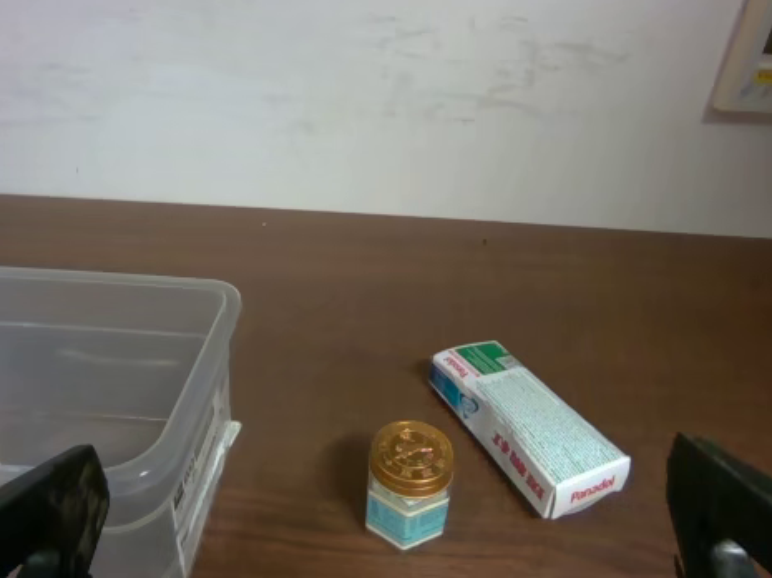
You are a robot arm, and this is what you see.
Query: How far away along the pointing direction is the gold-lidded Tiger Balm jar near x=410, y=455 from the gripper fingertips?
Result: Something like 12.2 cm.
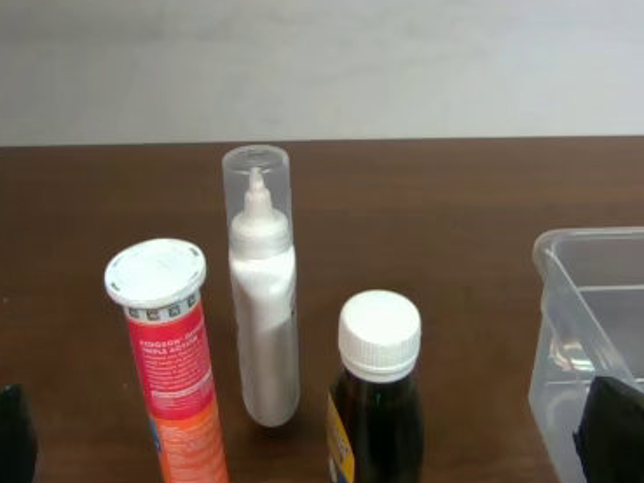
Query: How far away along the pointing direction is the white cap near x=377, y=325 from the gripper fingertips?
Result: Something like 9.2 cm.
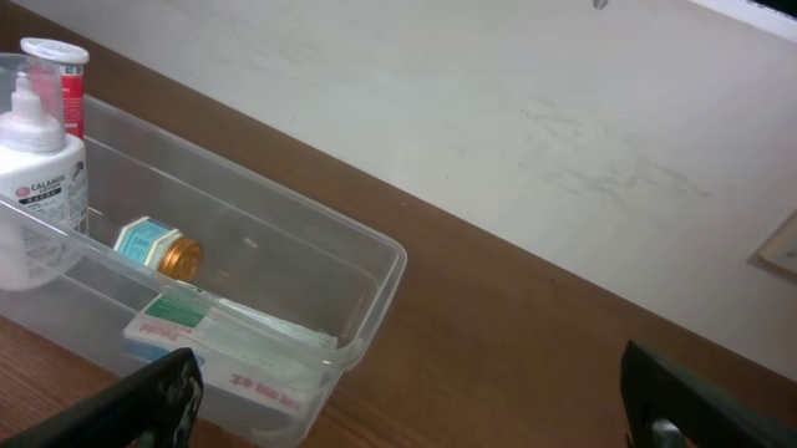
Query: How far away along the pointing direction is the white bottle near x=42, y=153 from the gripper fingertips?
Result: Something like 15.4 cm.
